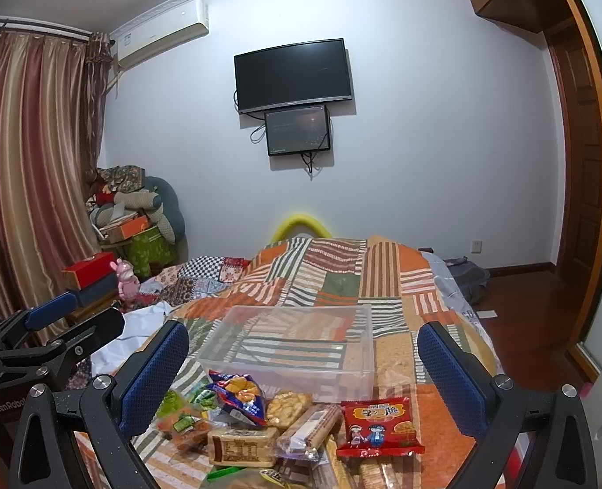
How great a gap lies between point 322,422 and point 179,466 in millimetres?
186

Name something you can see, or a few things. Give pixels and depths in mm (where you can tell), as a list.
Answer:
- wrapped bread loaf (242,446): 219 mm
- empty clear plastic bin (292,344)
- red packet (378,425): 247 mm
- blue chip bag (237,399): 274 mm

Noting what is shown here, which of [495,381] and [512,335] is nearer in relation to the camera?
[495,381]

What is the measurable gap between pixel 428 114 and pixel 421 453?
1789 mm

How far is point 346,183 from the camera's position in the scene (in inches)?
66.80

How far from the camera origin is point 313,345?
471 millimetres

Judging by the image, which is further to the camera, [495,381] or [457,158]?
[457,158]

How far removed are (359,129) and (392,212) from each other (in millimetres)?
578

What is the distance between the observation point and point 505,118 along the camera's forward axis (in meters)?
1.357

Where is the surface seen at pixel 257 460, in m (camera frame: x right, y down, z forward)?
(-0.045, 0.220, 0.210)

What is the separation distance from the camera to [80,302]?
36.25 inches

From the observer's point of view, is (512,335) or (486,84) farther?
(486,84)

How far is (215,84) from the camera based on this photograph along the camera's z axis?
1597 mm

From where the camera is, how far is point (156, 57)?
5.122 feet

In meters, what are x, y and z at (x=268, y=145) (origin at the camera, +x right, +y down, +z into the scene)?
(-0.203, -0.616, 1.616)

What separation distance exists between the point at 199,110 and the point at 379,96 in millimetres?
1222

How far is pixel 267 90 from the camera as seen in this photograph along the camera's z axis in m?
1.508

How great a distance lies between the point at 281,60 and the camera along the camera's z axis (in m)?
1.431
